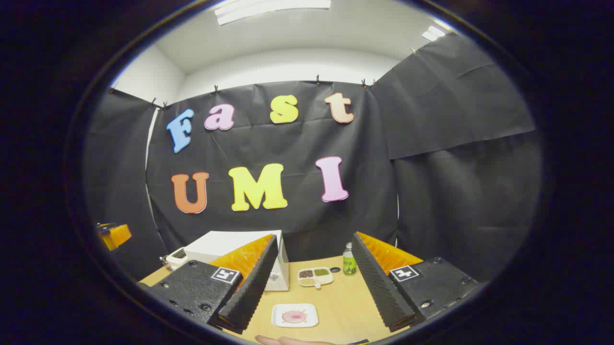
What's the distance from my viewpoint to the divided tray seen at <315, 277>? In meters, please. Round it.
0.59 m
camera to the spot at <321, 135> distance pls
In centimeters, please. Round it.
99 cm
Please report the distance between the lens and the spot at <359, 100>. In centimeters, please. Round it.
105 cm
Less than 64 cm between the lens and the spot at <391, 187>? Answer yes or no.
no
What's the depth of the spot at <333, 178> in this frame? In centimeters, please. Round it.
98 cm
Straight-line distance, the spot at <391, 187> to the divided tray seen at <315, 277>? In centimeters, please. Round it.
84 cm
